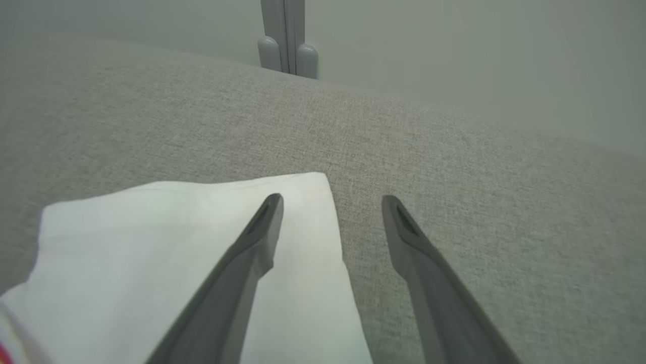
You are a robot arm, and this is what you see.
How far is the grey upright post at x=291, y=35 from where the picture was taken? 17.1 in
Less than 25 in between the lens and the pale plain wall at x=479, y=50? yes
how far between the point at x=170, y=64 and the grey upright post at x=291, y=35 10.5 in
